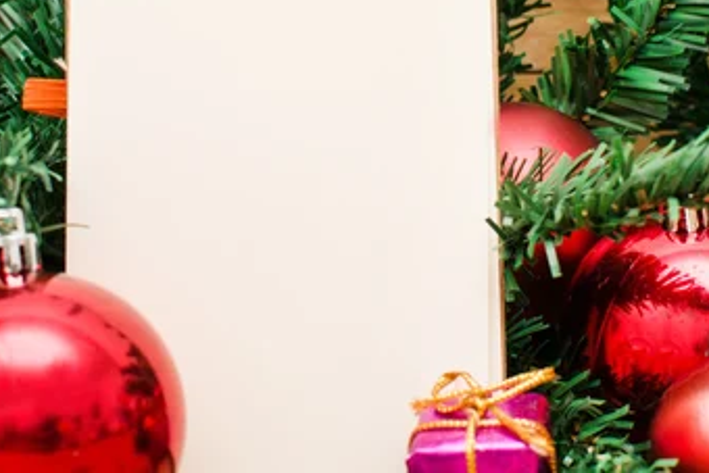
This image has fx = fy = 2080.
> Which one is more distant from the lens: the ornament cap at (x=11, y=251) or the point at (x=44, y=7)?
That's the point at (x=44, y=7).
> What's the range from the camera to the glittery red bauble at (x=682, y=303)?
Its depth is about 43.8 centimeters.
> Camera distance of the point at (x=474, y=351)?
The depth is 43.8 centimeters.
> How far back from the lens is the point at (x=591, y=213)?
It's about 42.1 centimeters away.
